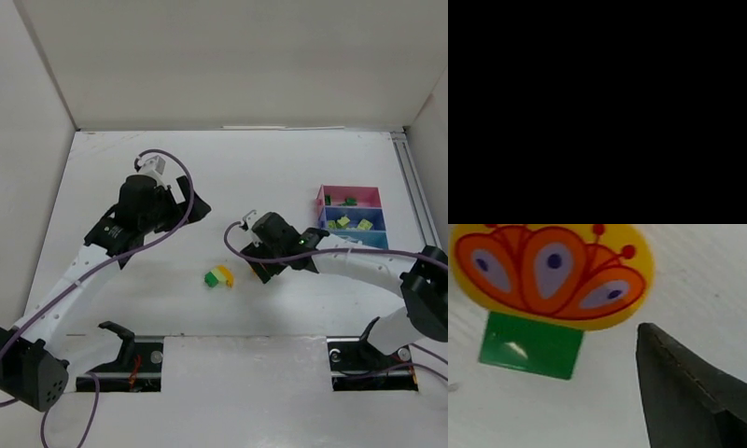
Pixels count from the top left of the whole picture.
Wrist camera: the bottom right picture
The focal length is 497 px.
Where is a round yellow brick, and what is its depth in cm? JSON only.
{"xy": [551, 261], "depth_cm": 14.9}
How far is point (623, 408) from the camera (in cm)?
20.7
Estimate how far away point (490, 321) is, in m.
0.157
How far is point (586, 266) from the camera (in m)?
0.149
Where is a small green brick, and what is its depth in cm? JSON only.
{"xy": [530, 342], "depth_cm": 16.0}
